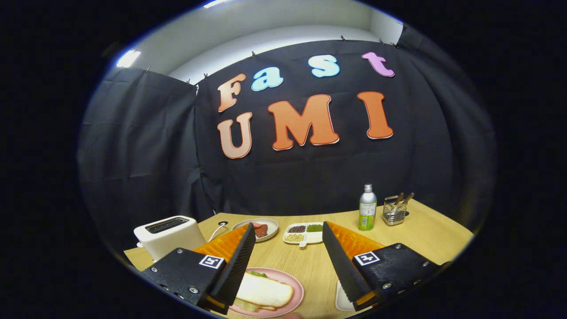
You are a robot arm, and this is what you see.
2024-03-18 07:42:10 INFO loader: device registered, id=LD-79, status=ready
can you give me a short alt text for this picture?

fisheye view of a two-fingered gripper over a wooden table with food and a toaster, with colourful letters on a black curtain behind.

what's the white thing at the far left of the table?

it looks like a white toaster with a slot on top.

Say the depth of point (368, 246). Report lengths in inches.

3.3

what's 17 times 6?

102

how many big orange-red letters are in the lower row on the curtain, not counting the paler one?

there are two of them, the m and the i.

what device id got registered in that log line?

LD-79

